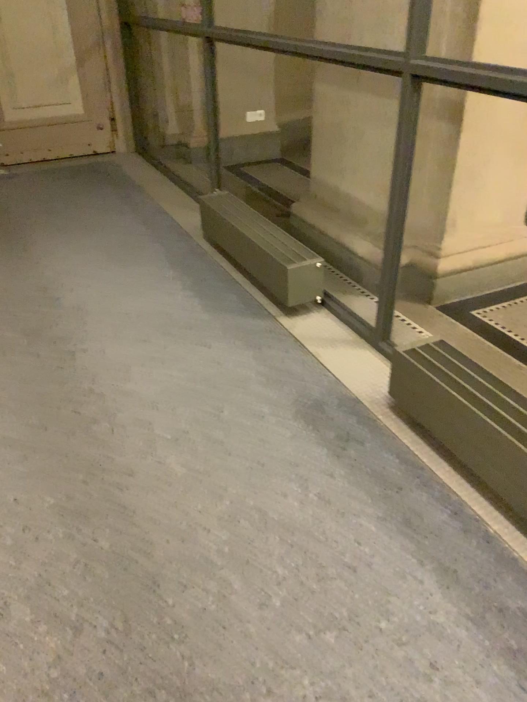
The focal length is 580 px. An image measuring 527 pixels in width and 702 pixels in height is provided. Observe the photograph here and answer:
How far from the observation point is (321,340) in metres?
2.66

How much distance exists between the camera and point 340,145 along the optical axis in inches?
123

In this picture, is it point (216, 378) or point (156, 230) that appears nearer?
point (216, 378)

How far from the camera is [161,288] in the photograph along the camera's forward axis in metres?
3.15

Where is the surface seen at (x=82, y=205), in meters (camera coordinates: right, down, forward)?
(-1.34, -1.03, 4.34)

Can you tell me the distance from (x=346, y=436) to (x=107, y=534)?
879 mm

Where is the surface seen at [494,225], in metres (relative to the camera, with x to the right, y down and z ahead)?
(1.23, -0.63, 3.08)

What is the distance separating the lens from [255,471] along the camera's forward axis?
1951 millimetres

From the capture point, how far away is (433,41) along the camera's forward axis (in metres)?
2.49

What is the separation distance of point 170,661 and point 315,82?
2852 millimetres

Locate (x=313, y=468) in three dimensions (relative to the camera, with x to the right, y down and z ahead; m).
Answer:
(0.17, 0.42, 1.96)

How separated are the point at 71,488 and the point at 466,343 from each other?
4.80ft

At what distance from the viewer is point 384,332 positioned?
8.68 feet

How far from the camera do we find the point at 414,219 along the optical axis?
9.66 ft

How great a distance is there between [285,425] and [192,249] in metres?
1.79

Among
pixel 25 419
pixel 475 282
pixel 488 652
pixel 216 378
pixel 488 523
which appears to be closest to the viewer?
pixel 488 652

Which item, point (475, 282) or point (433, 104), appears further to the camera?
point (475, 282)

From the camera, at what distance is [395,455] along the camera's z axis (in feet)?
6.57

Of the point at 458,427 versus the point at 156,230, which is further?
the point at 156,230

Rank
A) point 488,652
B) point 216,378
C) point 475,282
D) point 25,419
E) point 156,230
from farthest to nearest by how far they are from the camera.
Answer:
point 156,230 > point 475,282 > point 216,378 > point 25,419 > point 488,652

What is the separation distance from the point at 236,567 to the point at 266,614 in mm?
166

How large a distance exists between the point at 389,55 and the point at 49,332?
1.90 metres

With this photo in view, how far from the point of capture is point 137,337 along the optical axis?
2.71 metres
